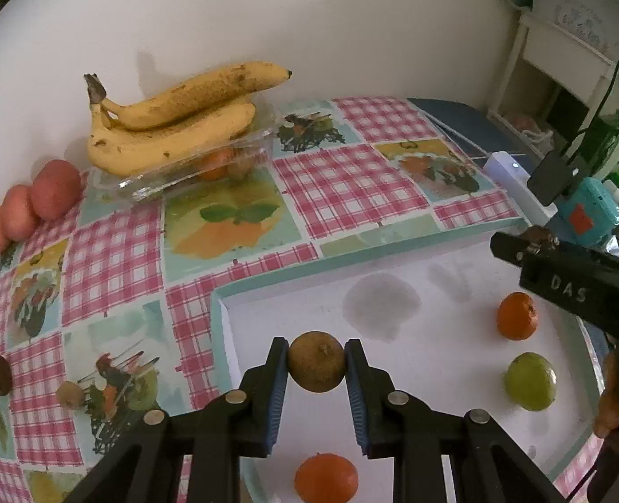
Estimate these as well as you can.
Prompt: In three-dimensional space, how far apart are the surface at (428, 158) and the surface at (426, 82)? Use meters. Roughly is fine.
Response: about 0.22 metres

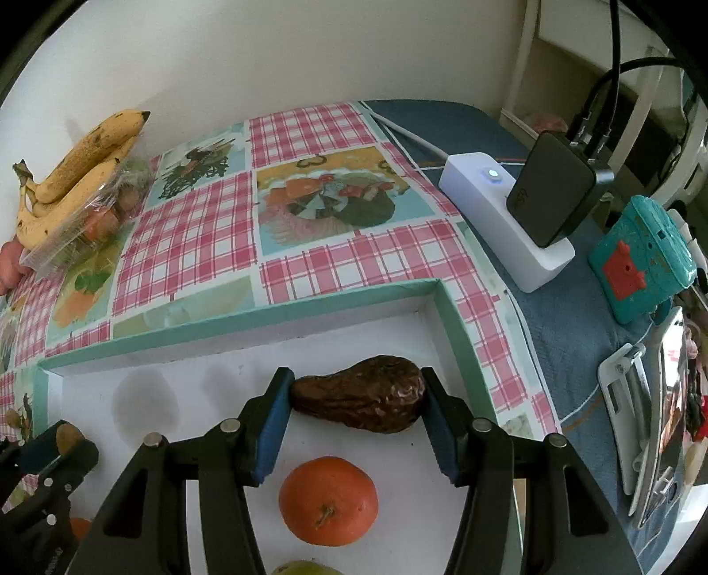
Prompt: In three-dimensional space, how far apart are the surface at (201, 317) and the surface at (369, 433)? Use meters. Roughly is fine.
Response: about 0.11 metres

